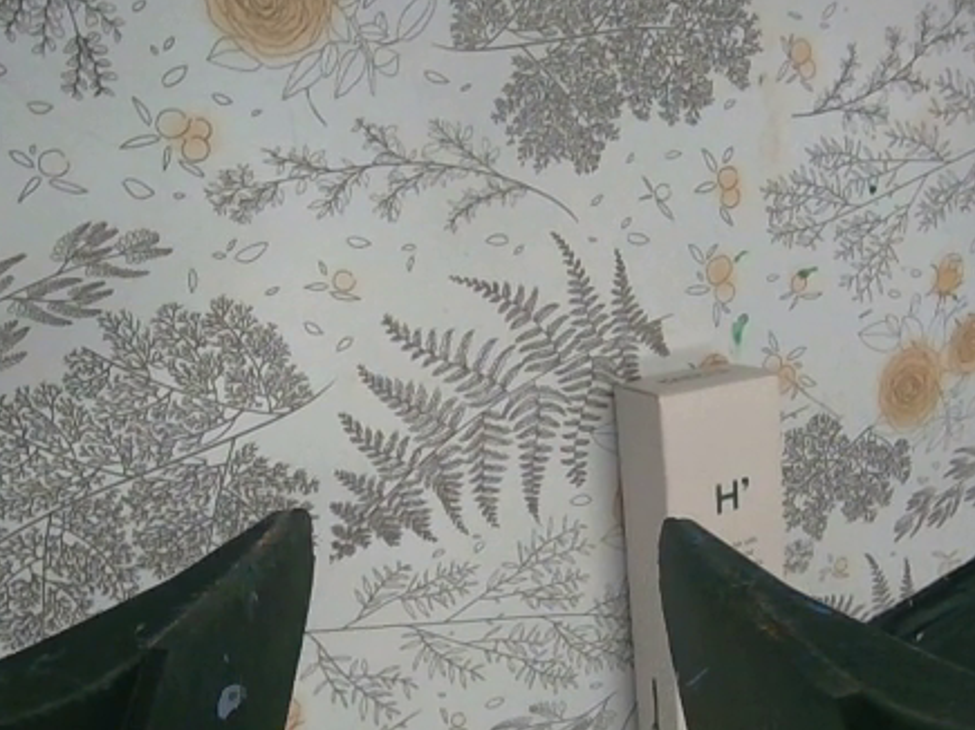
How far off is the white box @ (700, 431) from the hand's fingertips?
1) 9 cm 2) 43 cm 3) 94 cm 4) 20 cm
4

